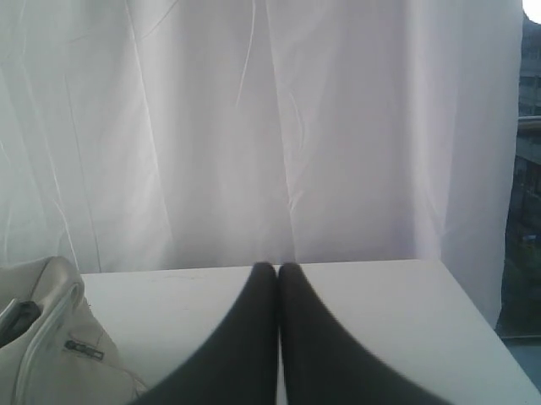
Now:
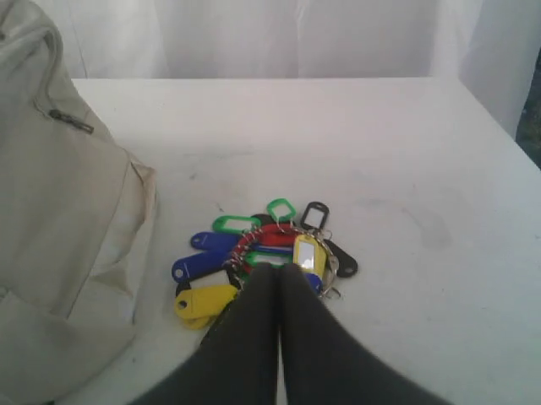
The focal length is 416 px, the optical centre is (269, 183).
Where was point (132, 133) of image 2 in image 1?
[137, 333]
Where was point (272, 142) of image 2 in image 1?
hidden
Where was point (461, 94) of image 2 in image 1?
[444, 276]
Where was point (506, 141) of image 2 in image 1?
[490, 331]
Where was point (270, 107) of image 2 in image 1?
hidden
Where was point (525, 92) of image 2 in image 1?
[506, 268]
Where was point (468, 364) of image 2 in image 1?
out of view
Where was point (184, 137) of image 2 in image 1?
[186, 335]
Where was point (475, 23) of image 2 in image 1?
[446, 211]
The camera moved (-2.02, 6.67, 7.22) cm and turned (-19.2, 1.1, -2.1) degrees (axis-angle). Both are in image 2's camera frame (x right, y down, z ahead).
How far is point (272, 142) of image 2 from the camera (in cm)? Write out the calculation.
Same point in image 1: hidden, so can't triangulate
Estimated depth ≈ 54.7 cm
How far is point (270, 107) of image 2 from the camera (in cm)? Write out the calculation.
Same point in image 1: hidden, so can't triangulate
Estimated depth ≈ 64.5 cm
